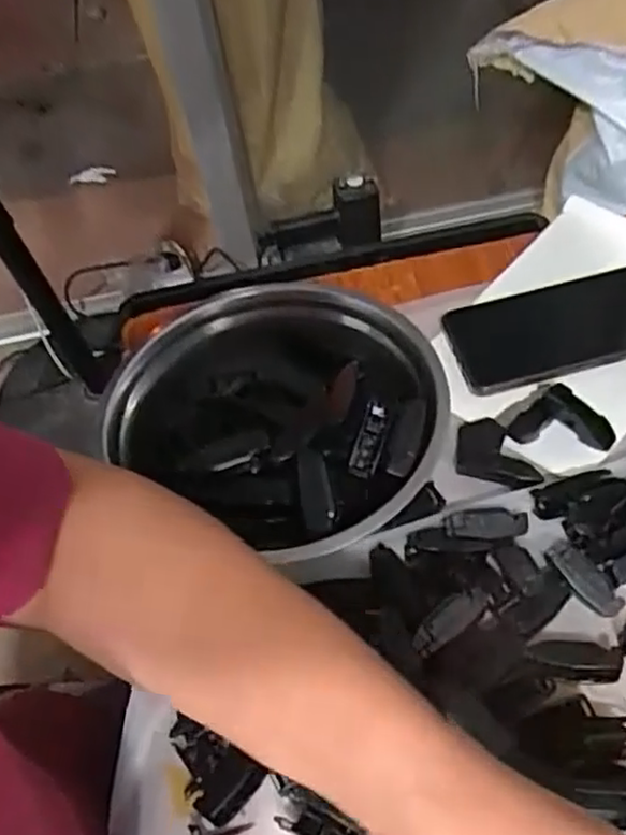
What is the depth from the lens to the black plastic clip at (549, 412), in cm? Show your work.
Opposite edges: (506, 426), (616, 436)
True size across the view ≈ 7.0 cm
Size in pixels = sqrt((616 - 506)^2 + (436 - 426)^2) = 110 px
Focal length ≈ 750 px
Depth = focal length * true size / size in pixels = 750 * 7.0 / 110 = 47.7 cm
